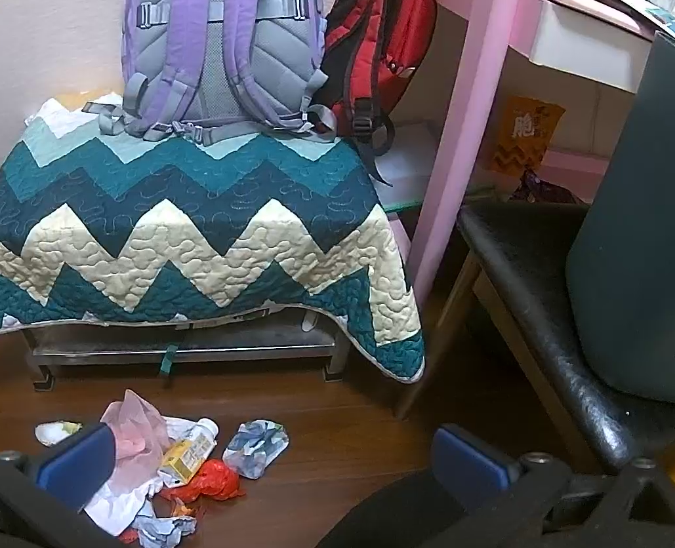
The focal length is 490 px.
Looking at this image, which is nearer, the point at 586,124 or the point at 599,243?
the point at 599,243

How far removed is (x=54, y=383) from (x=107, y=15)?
766 millimetres

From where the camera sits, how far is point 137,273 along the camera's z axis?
25.32 inches

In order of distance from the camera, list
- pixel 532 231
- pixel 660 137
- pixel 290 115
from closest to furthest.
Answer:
pixel 660 137 → pixel 532 231 → pixel 290 115

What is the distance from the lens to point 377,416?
0.89 meters

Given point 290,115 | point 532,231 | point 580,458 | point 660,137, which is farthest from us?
point 290,115

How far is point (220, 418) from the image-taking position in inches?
32.89

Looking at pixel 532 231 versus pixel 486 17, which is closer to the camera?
pixel 486 17

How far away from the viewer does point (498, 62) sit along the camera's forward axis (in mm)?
547

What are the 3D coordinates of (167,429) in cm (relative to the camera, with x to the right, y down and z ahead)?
(-29.0, 26.7, 77.4)

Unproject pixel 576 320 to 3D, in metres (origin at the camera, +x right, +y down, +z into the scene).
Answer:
(0.256, 0.044, 0.476)

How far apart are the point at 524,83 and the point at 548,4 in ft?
2.21

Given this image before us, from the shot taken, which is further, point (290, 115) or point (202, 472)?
point (290, 115)

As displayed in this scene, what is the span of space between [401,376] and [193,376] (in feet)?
1.32

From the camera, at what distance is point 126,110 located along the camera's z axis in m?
0.77

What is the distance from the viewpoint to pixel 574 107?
119.1 cm

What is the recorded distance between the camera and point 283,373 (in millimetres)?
931

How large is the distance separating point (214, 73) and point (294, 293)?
1.326 ft

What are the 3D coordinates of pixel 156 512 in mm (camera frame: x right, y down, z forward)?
(-275, 369, 655)

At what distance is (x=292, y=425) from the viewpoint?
2.785ft

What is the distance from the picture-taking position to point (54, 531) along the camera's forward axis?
5.5cm

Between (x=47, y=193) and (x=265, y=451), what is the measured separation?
547 mm

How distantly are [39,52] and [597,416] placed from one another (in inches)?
45.75
